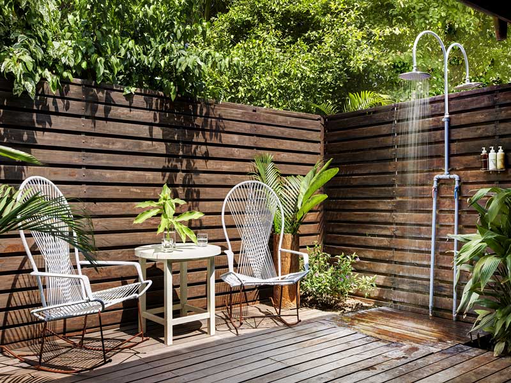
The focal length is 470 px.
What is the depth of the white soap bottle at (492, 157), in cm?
406.6
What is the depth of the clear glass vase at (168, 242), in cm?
385.2
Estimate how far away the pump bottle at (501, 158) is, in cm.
402.7
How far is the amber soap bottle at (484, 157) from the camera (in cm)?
416.0
